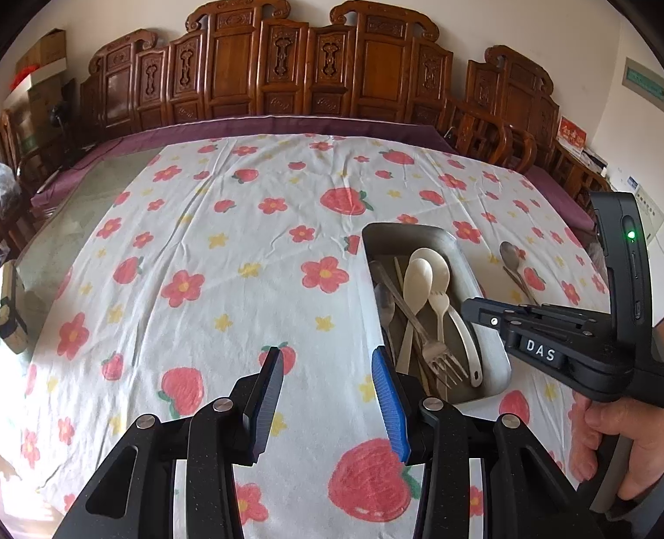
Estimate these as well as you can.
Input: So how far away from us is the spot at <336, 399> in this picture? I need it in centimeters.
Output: around 22 centimeters
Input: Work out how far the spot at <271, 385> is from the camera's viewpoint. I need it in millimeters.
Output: around 95 millimeters
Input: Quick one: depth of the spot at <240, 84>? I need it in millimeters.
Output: around 984 millimeters
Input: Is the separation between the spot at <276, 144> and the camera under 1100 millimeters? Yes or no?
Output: yes
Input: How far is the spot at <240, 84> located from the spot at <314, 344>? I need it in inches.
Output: around 50 inches
